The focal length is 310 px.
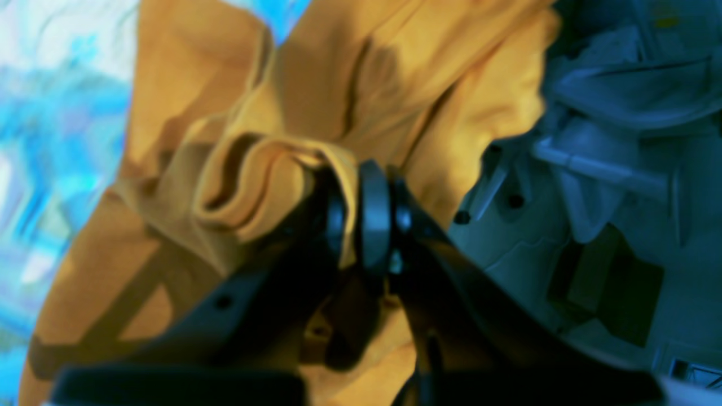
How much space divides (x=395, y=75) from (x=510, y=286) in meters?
1.883

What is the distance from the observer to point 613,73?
1.004 meters

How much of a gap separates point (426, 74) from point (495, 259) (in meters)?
1.680

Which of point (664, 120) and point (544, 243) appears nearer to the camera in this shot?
point (664, 120)

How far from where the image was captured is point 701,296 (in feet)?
5.515

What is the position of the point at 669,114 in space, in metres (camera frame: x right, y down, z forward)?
(0.725, -0.220, 0.722)

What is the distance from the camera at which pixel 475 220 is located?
155.7 cm

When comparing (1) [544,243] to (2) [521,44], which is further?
(1) [544,243]

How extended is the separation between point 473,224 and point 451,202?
1433 mm

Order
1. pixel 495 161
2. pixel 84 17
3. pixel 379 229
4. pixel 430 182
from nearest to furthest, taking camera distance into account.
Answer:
pixel 379 229 → pixel 84 17 → pixel 430 182 → pixel 495 161

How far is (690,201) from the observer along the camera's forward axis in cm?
82.3

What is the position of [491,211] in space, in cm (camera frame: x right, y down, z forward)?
(65.6, 3.0, 161.5)

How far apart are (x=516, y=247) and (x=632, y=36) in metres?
1.121

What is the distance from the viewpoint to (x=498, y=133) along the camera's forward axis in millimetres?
221

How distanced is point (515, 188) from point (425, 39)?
1.695 m

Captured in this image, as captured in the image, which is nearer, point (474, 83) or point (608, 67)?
point (474, 83)

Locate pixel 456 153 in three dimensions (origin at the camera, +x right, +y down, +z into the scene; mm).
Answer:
(59, -35, 203)

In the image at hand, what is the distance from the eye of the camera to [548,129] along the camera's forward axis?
42.01 inches

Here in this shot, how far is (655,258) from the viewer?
71.99 inches

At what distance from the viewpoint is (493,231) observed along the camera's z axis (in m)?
1.647

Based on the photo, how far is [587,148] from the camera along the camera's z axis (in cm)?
95.0

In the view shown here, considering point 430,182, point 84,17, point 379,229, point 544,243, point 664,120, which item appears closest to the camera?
point 379,229

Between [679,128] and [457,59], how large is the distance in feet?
2.969
